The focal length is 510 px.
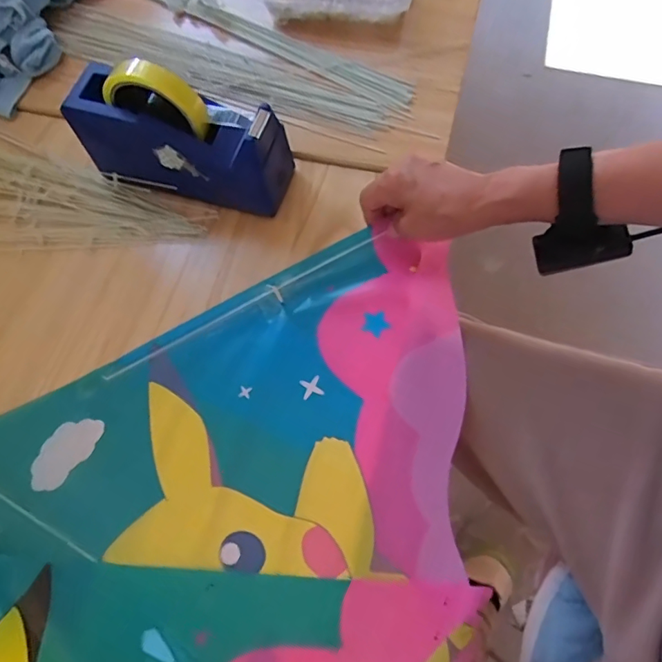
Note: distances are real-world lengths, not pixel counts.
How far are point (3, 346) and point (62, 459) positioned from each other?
13.7cm

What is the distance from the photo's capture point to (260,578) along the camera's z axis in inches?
15.76

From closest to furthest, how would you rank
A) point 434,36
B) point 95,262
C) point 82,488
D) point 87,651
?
point 87,651 → point 82,488 → point 95,262 → point 434,36

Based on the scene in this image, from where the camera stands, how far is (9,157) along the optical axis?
56.5 cm

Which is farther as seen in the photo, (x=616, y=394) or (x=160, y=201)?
(x=160, y=201)

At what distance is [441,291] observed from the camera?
1.591 ft

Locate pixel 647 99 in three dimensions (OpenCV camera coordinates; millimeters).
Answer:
(725, -529, 1166)

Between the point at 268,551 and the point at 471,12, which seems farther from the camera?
the point at 471,12

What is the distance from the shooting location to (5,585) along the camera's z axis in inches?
15.76

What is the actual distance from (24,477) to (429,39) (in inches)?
24.37

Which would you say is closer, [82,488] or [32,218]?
[82,488]

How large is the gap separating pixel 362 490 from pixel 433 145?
1.171ft

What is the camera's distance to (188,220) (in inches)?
20.57

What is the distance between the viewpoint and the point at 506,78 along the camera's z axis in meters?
1.222

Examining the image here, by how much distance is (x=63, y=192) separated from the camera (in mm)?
545

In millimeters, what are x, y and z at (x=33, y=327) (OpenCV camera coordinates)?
(-290, -4, 496)

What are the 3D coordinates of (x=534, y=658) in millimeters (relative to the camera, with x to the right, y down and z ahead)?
(175, 281, 437)

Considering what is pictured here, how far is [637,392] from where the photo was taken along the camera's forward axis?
0.434 meters

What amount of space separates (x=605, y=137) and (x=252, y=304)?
1.174 metres

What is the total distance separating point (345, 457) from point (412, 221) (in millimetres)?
208

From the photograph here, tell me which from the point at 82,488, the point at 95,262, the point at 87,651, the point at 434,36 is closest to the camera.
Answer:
the point at 87,651

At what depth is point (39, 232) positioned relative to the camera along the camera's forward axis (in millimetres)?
530

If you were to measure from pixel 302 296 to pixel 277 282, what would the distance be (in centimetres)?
2.8
